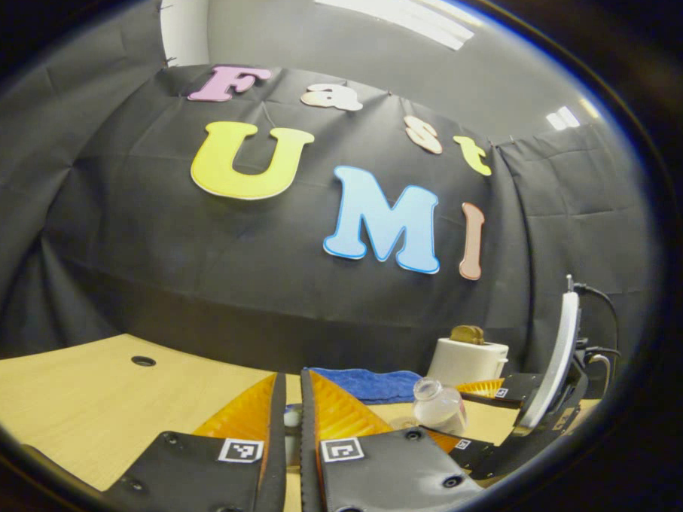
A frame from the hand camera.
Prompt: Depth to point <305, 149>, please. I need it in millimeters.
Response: Estimated at 743 millimeters.

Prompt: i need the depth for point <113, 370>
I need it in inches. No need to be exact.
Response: Approximately 10 inches.

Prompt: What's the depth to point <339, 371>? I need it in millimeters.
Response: Depth: 600 millimeters.

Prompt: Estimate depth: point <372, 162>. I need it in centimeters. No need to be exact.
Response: 81 centimeters or so.

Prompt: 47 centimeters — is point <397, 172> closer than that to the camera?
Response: No.

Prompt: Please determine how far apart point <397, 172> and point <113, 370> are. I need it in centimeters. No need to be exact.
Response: It comes to 106 centimeters.

